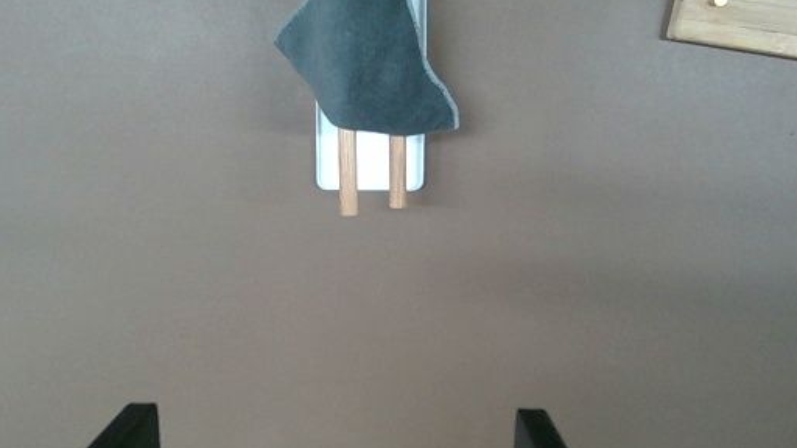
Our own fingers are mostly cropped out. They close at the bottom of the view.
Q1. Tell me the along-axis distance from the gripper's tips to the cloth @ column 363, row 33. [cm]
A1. 30.8cm.

